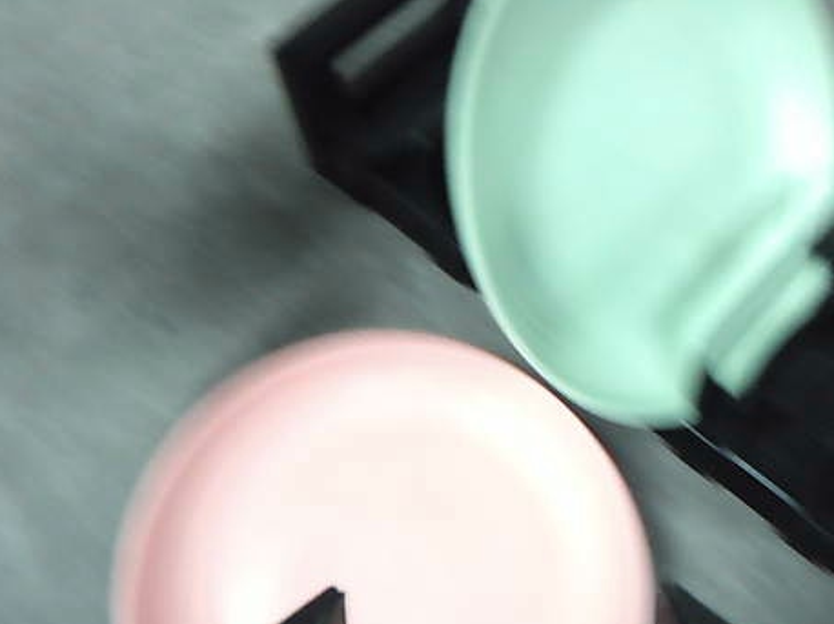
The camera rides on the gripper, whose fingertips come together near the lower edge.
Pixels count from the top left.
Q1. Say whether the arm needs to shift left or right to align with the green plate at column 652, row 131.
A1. right

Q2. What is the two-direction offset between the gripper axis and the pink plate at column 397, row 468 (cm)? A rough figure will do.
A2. left 5 cm / down 8 cm

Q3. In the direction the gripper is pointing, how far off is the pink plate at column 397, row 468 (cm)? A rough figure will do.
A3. about 23 cm

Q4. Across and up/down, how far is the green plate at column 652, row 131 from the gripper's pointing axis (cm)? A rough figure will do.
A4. right 6 cm / up 6 cm

